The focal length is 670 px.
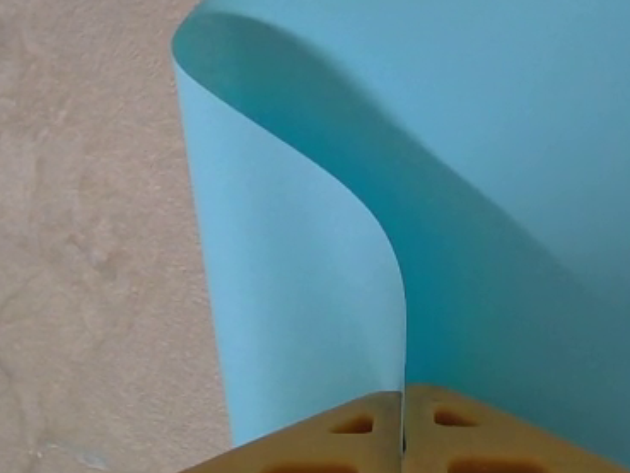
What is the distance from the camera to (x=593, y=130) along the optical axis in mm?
83

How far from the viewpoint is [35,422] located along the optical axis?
0.512 feet

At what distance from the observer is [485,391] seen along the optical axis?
96 mm

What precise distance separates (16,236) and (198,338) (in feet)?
0.17

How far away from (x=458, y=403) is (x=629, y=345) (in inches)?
0.93

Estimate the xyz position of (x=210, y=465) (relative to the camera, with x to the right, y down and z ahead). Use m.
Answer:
(-0.011, 0.024, 0.075)

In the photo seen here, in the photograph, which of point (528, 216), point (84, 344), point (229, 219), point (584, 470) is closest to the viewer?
point (584, 470)

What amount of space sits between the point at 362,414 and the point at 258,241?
0.04 m

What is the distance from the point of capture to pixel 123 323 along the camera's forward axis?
0.451 ft

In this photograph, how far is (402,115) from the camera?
0.10 metres

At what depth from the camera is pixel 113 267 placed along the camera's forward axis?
5.39 inches

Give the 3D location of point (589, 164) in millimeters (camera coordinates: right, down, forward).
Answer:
(36, -9, 84)

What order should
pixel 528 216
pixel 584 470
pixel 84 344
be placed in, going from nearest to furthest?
pixel 584 470 < pixel 528 216 < pixel 84 344

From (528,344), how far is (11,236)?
0.11m

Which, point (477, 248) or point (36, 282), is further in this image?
point (36, 282)

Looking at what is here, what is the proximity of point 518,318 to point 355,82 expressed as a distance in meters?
0.04

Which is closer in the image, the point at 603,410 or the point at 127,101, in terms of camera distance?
the point at 603,410

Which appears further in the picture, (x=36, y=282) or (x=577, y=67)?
(x=36, y=282)

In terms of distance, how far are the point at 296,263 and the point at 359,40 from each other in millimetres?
36

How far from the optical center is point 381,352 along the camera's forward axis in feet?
0.34

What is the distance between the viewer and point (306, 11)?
104mm

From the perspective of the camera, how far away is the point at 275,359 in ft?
0.38

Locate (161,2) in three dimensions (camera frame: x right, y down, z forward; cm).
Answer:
(-2.8, -4.2, 12.2)
